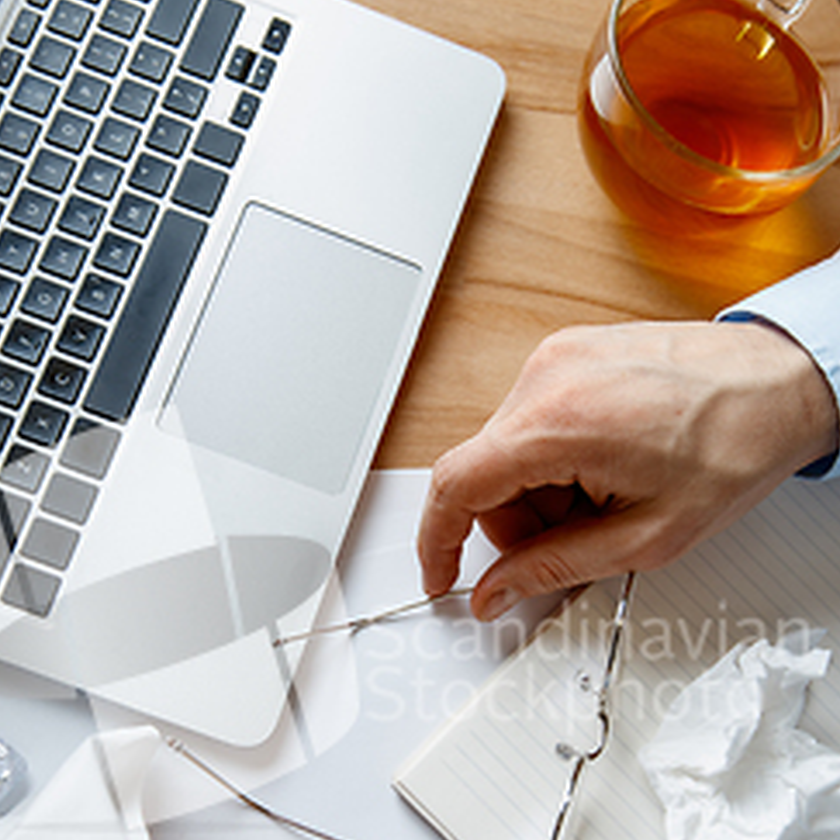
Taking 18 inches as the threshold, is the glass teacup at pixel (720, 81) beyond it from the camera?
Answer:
yes
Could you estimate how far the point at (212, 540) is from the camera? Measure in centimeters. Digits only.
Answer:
59.5
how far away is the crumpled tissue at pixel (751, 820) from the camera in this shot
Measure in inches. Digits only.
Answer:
23.0
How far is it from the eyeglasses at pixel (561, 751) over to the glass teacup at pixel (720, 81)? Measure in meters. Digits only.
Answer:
0.285
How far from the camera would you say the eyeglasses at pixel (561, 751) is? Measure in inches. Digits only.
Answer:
23.7
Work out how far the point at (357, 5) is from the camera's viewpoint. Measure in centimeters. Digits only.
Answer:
63.0
